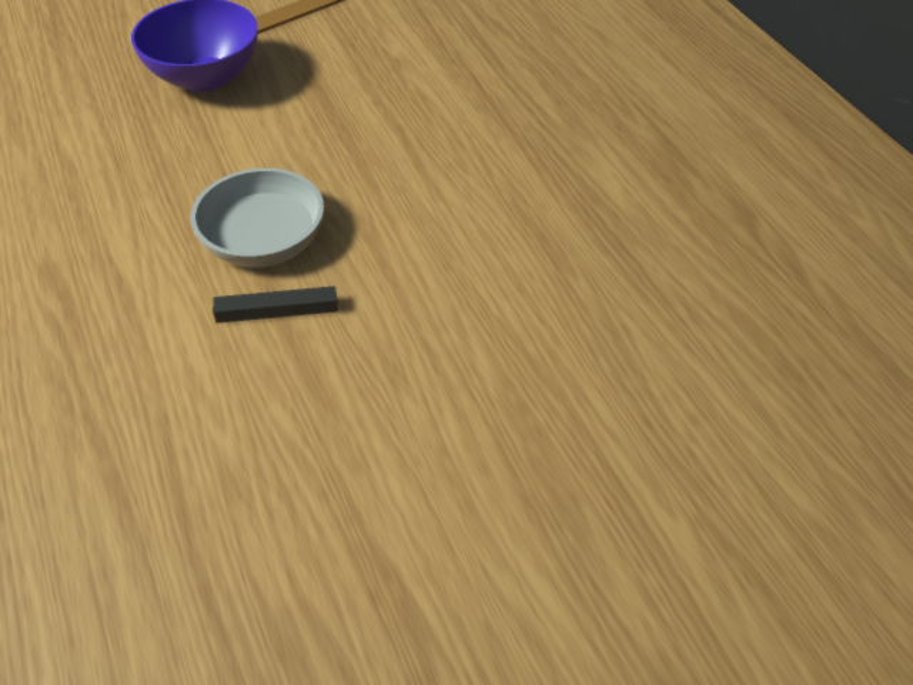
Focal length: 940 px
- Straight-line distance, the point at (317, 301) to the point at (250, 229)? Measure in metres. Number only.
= 0.08
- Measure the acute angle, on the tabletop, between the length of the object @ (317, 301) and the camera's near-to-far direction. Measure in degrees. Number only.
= 82
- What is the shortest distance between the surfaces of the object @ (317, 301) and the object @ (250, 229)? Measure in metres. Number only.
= 0.02
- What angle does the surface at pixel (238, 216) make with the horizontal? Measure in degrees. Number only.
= 0
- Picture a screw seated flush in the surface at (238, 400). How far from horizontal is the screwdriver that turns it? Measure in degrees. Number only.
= 90
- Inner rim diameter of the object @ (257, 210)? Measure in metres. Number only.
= 0.08
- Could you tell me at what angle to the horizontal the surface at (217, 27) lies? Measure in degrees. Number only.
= 57
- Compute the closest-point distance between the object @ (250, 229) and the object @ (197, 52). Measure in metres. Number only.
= 0.10
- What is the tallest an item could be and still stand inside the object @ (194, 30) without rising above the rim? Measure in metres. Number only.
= 0.04
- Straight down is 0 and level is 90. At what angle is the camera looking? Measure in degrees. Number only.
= 41
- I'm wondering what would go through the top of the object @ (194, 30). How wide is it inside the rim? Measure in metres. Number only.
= 0.09
